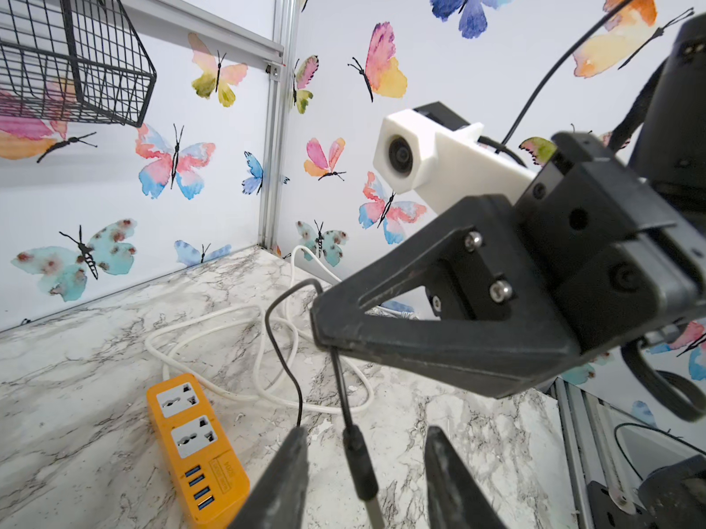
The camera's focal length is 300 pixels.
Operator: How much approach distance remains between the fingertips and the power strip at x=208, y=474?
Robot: 4.0 in.
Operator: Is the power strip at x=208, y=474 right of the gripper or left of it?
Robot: Left.
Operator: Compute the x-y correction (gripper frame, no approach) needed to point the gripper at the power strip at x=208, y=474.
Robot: Left: 5.6 in, down: 7.6 in.
